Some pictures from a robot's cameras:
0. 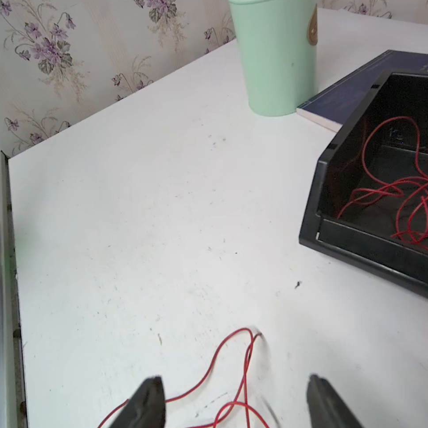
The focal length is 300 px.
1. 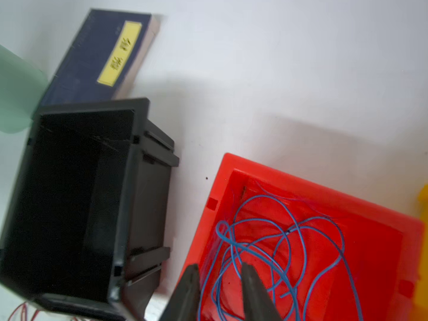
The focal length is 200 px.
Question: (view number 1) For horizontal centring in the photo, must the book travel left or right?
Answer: Right

